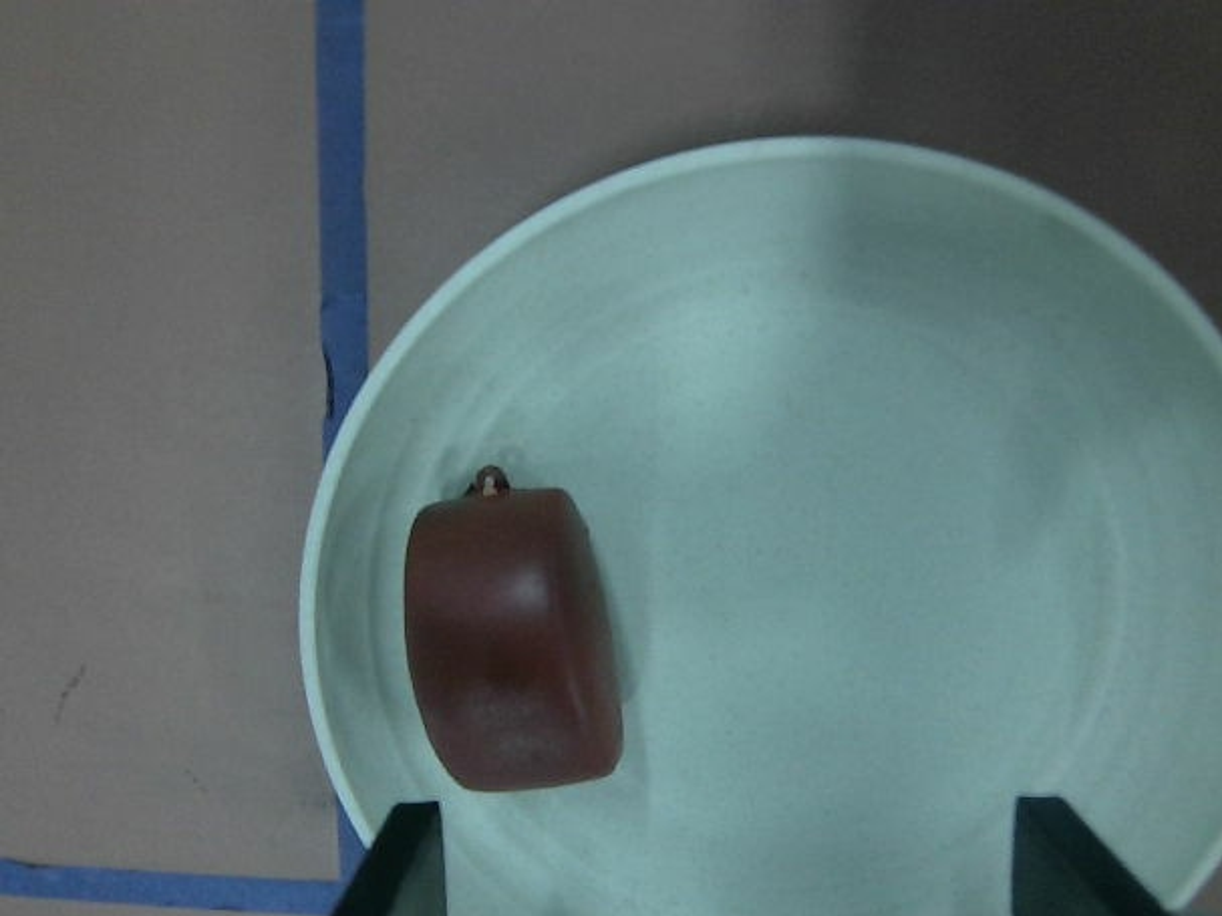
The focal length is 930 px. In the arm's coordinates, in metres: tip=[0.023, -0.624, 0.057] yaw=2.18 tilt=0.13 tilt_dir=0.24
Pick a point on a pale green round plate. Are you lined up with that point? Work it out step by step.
Pale green round plate: pixel (919, 468)
Going straight down, the gripper lands at: (714, 686)
Offset right in the image ~ 0.043 m
Offset up in the image ~ 0.052 m
Image right, in the arm's axes = (cos(yaw), sin(yaw)) = (cos(2.18), sin(2.18)) = (-0.572, 0.820)
Image up, in the arm's axes = (-sin(yaw), cos(yaw)) = (-0.820, -0.572)
Move = offset right * image right + offset up * image up = 0.043 * (-0.572, 0.820) + 0.052 * (-0.820, -0.572) = (-0.067, 0.006) m
Goal = tip + move = (0.023, -0.624) + (-0.067, 0.006) = (-0.044, -0.618) m
Distance to move = sqrt((-0.067)**2 + 0.006**2) = 0.067 m
Lined up (within 0.02 m)? 0.067 >= 0.02, so no
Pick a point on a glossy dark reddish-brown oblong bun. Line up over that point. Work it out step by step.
Glossy dark reddish-brown oblong bun: pixel (504, 594)
Going straight down, the gripper lands at: (714, 686)
Offset right in the image ~ -0.040 m
Offset up in the image ~ 0.035 m
Image right, in the arm's axes = (cos(yaw), sin(yaw)) = (cos(2.18), sin(2.18)) = (-0.572, 0.820)
Image up, in the arm's axes = (-sin(yaw), cos(yaw)) = (-0.820, -0.572)
Move = offset right * image right + offset up * image up = -0.040 * (-0.572, 0.820) + 0.035 * (-0.820, -0.572) = (-0.006, -0.053) m
Goal = tip + move = (0.023, -0.624) + (-0.006, -0.053) = (0.017, -0.677) m
Distance to move = sqrt((-0.006)**2 + (-0.053)**2) = 0.053 m
Lined up before the move (within 0.02 m)? 0.053 >= 0.02, so no
